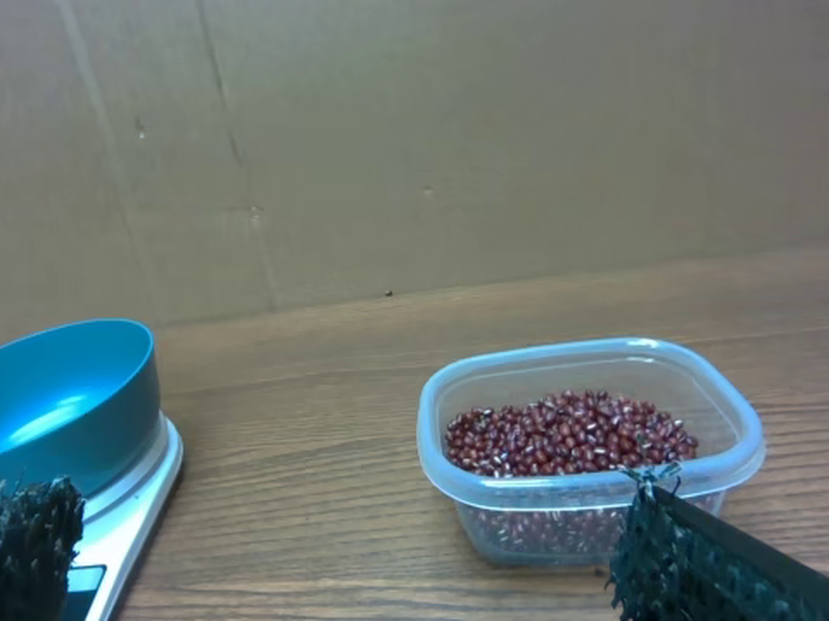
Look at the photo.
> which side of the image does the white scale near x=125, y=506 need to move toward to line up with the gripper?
right
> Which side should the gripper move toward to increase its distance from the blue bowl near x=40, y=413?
right
